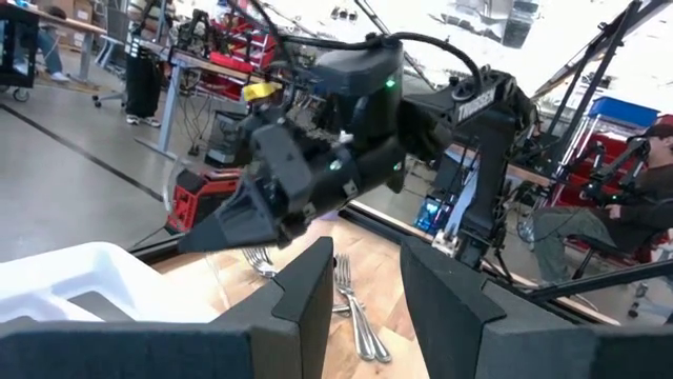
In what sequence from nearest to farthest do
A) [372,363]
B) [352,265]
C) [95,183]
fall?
[372,363]
[352,265]
[95,183]

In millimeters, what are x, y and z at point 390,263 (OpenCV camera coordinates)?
(105, 143, 688)

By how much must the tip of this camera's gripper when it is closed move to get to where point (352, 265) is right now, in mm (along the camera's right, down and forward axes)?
(16, 114, 514)

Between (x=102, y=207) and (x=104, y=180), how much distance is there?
50.0 cm

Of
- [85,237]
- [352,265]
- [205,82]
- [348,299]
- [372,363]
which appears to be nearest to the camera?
[372,363]

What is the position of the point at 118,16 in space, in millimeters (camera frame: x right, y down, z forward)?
(-2456, -1964, 3759)

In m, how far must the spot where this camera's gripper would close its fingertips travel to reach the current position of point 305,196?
0.17

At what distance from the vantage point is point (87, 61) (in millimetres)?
4517

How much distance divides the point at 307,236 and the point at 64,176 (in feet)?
8.65

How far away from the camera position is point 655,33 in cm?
333.9

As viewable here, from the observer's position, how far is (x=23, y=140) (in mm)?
2808

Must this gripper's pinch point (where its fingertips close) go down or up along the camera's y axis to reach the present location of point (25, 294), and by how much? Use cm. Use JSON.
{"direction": "down", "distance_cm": 6.9}

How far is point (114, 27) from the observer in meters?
3.81

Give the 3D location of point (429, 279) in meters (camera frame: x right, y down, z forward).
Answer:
(0.022, 0.021, 0.081)

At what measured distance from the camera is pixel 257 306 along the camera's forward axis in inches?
2.45

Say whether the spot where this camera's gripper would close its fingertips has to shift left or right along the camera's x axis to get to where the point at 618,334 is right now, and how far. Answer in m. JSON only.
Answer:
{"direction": "right", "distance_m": 0.019}

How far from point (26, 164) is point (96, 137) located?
103.7 centimetres

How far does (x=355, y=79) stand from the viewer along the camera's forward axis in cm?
25.9

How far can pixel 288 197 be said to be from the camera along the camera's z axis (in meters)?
0.26

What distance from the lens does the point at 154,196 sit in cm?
264.4

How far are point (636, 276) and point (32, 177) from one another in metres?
3.13

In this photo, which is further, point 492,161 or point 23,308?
point 492,161

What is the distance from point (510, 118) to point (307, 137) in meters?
0.36

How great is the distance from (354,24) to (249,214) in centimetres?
461.0

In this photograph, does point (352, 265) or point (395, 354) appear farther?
point (352, 265)

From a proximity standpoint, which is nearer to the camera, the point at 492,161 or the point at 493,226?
the point at 492,161

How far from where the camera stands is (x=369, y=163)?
0.984 feet
